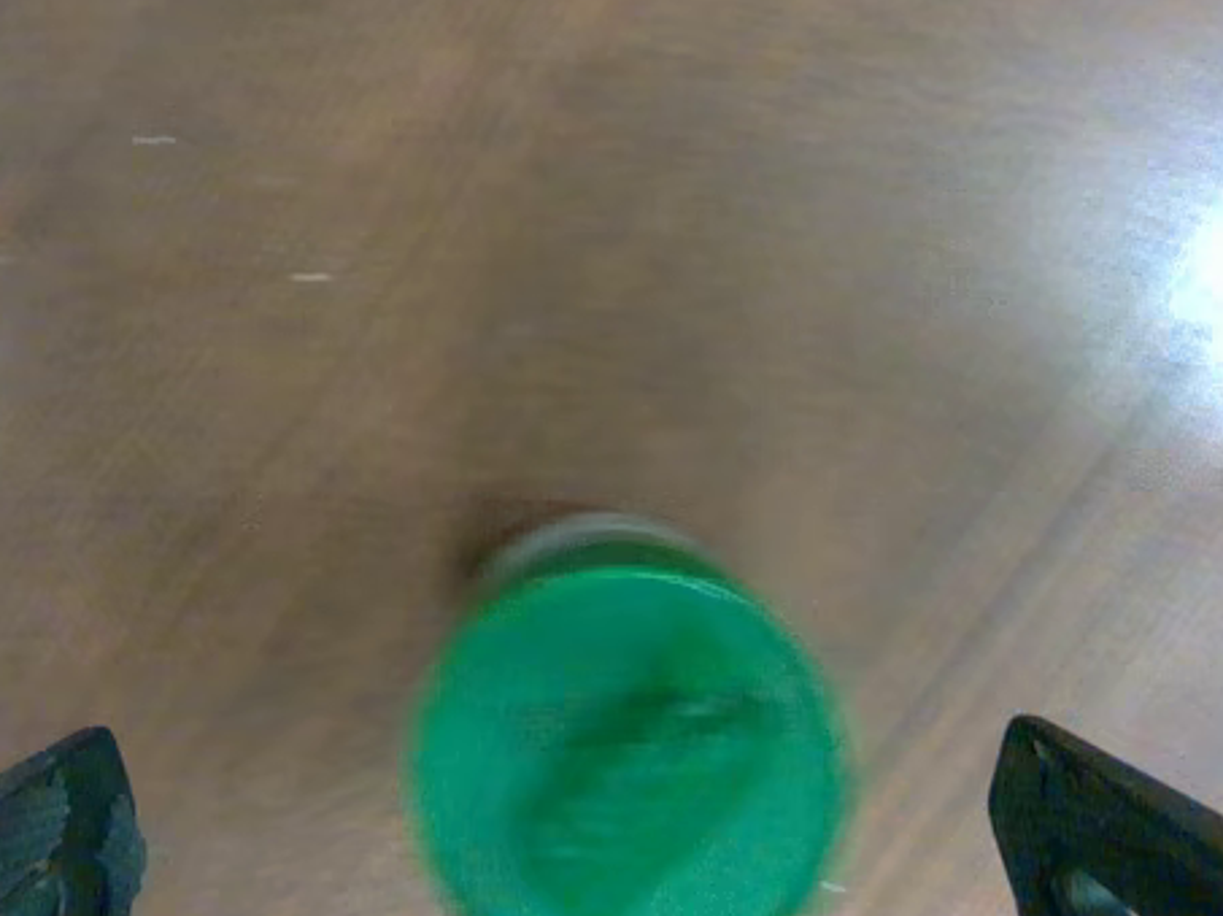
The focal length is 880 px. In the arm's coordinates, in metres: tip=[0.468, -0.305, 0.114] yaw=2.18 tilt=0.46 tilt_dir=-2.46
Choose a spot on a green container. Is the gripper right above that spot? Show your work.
Green container: pixel (584, 838)
Going straight down, the gripper lands at: (582, 603)
Gap right in the picture ≈ 0.002 m
Gap up in the picture ≈ -0.025 m
Picture right, in the arm's axes = (cos(yaw), sin(yaw)) = (cos(2.18), sin(2.18)) = (-0.572, 0.820)
Picture up, in the arm's axes = (-sin(yaw), cos(yaw)) = (-0.820, -0.572)
Move = gap right × picture right + gap up × picture up = 0.002 × (-0.572, 0.820) + (-0.025) × (-0.820, -0.572) = (0.019, 0.016) m
Goal = tip + move = (0.468, -0.305) + (0.019, 0.016) = (0.487, -0.289) m
Distance to move = √(0.019² + 0.016²) = 0.025 m
Lined up (within 0.02 m)? 0.025 ≥ 0.02, so no
